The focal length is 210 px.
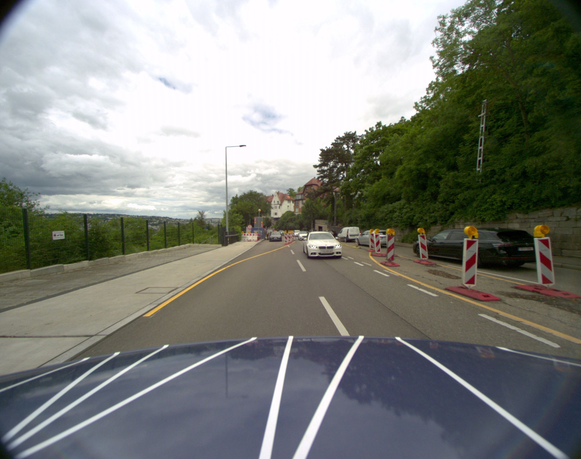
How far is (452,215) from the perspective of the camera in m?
15.1

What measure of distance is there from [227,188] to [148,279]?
15812 mm

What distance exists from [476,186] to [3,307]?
1942 cm

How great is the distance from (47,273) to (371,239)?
51.3ft

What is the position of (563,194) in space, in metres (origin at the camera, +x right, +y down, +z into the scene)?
(11.81, -1.50, 8.97)

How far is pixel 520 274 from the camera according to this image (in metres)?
6.93

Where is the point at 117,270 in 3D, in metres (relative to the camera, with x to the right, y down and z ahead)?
(-7.07, 1.71, 8.53)

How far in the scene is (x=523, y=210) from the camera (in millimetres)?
9823

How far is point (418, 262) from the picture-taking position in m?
9.88

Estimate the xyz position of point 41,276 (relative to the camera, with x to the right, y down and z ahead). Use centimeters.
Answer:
(-835, 158, 699)

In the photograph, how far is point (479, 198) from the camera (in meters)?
11.4

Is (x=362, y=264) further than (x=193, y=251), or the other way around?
(x=193, y=251)

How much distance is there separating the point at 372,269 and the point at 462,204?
31.4ft

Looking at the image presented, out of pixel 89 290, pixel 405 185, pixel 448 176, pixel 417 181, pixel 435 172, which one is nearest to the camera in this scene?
pixel 89 290

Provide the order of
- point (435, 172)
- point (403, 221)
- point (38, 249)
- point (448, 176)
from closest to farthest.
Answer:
1. point (38, 249)
2. point (448, 176)
3. point (435, 172)
4. point (403, 221)

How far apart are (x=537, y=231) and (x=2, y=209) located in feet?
81.6

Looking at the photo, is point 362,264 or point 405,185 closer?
point 362,264

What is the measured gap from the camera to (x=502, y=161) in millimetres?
10852

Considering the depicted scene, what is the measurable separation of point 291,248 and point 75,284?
13731mm

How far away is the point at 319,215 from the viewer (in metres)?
72.9

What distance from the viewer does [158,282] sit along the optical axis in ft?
22.1

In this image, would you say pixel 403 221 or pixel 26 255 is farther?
pixel 403 221

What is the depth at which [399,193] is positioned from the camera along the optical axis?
71.7ft
